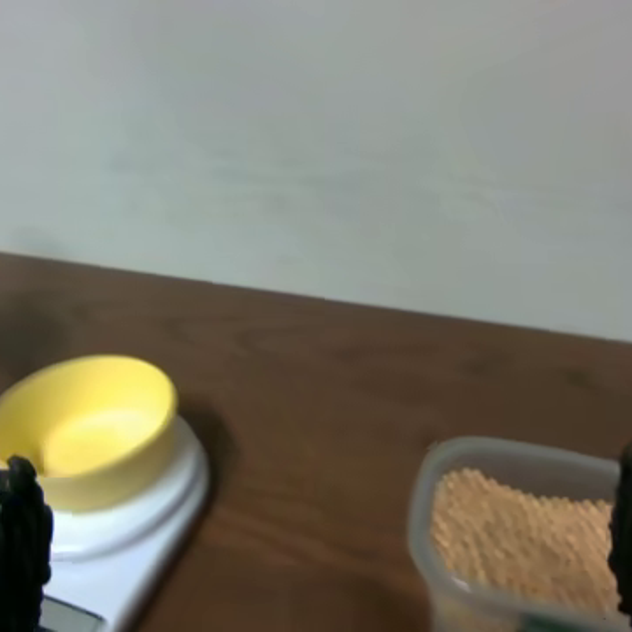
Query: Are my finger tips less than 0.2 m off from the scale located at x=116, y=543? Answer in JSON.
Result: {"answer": false}
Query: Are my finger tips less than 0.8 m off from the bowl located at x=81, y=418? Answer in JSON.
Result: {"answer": true}
